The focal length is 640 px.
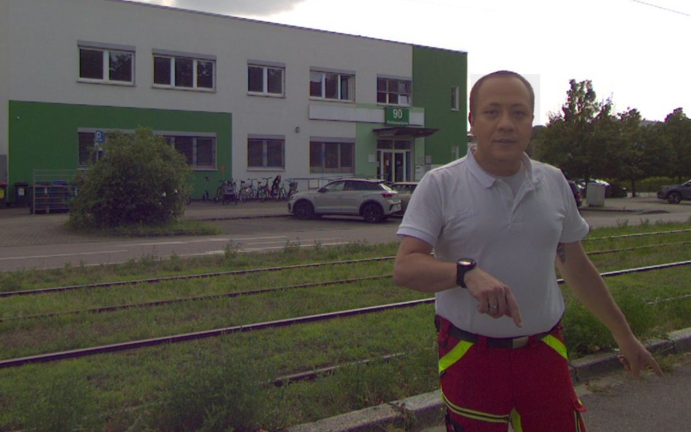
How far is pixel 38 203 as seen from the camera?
22486 mm

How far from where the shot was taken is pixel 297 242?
13730 millimetres

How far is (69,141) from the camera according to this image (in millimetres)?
26950

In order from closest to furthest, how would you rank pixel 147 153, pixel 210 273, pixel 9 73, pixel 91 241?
pixel 210 273, pixel 91 241, pixel 147 153, pixel 9 73

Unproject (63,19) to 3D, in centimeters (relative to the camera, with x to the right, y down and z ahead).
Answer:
(-1244, -832, 2645)

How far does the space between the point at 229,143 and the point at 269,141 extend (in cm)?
402

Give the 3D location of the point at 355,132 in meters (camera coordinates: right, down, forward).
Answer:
(0.56, -4.74, 37.97)

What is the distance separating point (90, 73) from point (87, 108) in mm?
6091

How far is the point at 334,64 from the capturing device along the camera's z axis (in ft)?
120

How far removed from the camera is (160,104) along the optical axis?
29752mm

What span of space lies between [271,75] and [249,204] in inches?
461

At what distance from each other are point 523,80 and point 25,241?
14355mm

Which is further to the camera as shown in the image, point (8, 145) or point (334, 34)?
point (334, 34)

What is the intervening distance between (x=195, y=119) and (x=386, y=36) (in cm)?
1418

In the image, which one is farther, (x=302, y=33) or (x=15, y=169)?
(x=302, y=33)

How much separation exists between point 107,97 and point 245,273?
2183 cm

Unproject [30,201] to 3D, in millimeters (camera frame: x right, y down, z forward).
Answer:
(-11537, -479, 22154)

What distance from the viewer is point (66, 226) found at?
17650mm

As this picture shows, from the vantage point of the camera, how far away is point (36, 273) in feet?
27.6

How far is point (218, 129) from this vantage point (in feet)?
105

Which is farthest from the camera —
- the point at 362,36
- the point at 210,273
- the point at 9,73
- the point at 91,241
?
the point at 362,36

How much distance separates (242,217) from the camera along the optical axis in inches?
881

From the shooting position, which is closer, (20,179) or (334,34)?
(20,179)
